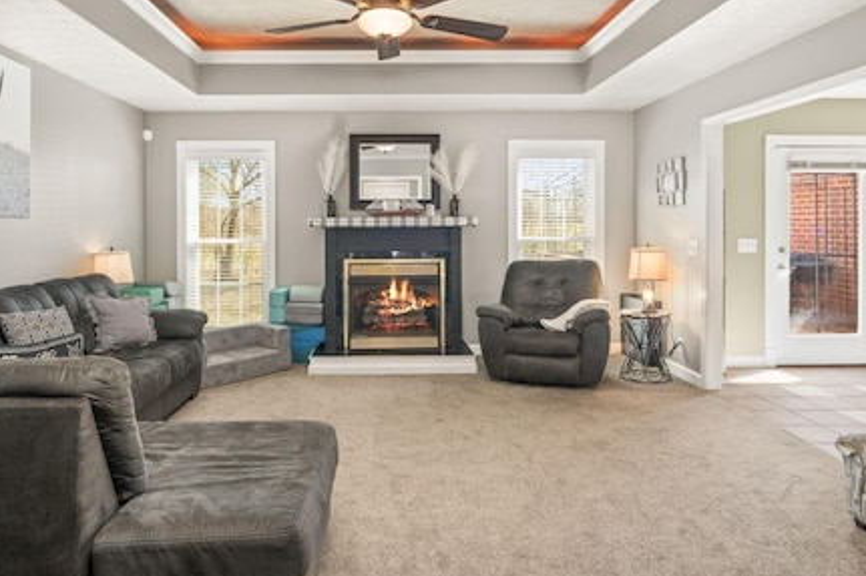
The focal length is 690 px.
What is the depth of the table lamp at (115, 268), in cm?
564.5
